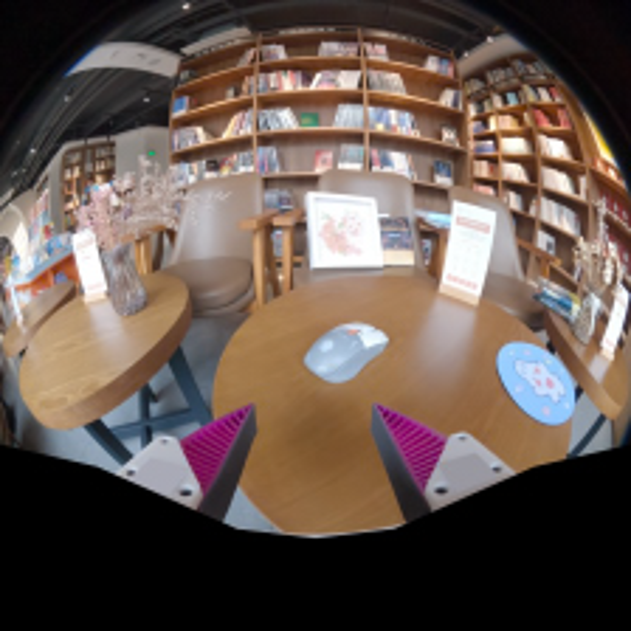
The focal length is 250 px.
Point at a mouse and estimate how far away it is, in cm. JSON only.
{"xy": [342, 350], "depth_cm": 30.0}
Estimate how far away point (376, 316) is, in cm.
43.1
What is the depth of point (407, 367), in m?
0.32
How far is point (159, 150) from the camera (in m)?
3.79
